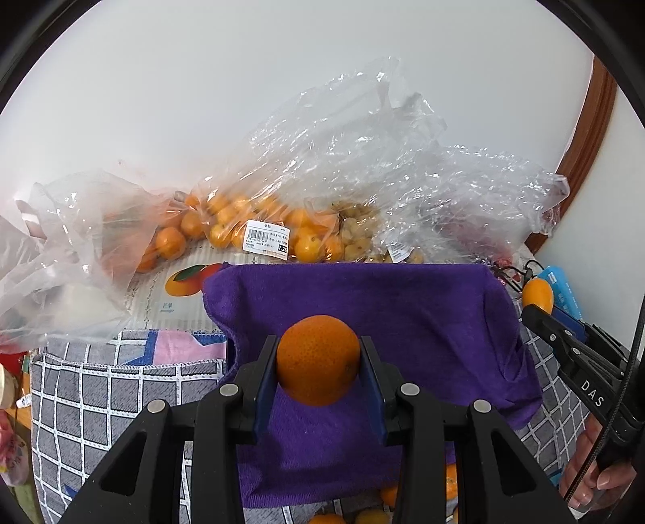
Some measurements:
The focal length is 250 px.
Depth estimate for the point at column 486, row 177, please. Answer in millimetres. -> Depth: 202 mm.
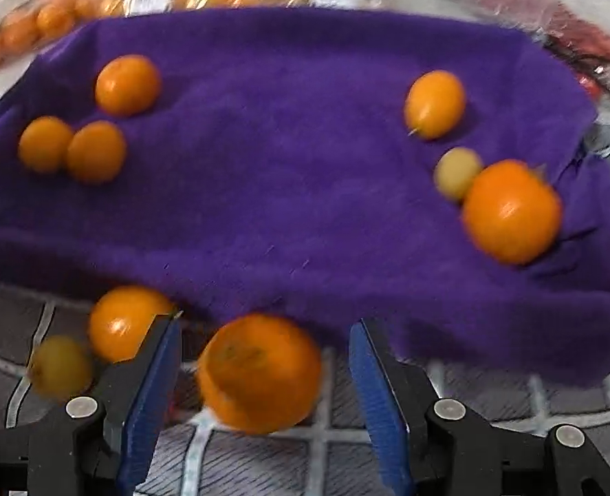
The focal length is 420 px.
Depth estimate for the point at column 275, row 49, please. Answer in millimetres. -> Depth: 265 mm.
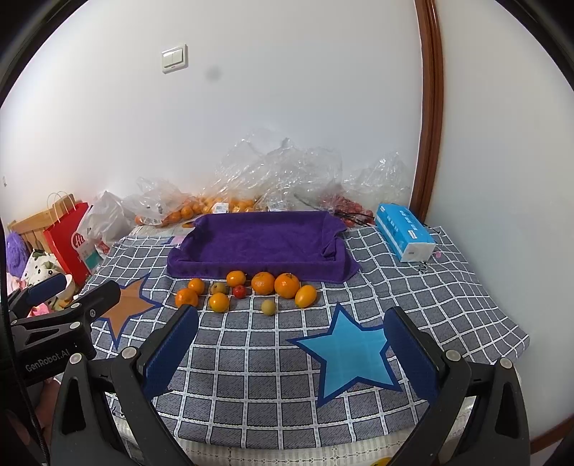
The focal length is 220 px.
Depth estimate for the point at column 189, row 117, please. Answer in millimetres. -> Depth: 546 mm.
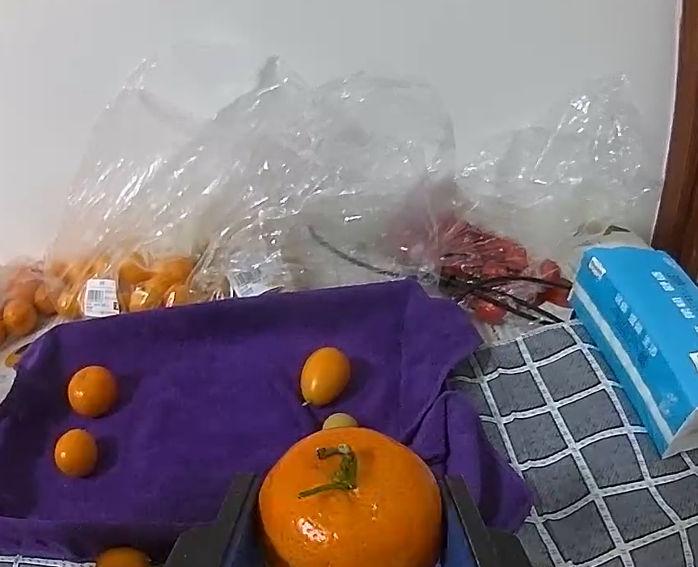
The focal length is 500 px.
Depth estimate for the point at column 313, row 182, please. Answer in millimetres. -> Depth: 380 mm.
